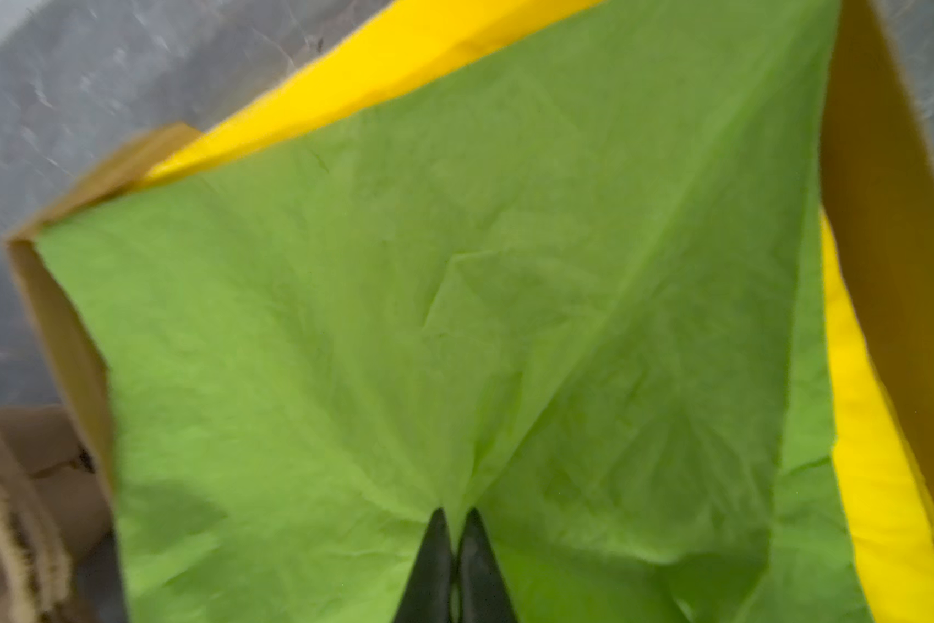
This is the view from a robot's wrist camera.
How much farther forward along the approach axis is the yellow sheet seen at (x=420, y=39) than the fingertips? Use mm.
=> 47
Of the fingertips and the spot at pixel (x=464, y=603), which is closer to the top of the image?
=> The fingertips
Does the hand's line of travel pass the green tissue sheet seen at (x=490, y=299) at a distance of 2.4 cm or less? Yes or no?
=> No
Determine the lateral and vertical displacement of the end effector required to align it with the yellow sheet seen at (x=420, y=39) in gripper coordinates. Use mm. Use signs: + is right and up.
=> (-7, 103)
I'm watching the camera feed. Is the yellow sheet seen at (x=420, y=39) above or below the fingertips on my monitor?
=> Above
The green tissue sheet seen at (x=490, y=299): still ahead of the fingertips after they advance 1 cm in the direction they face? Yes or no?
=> Yes
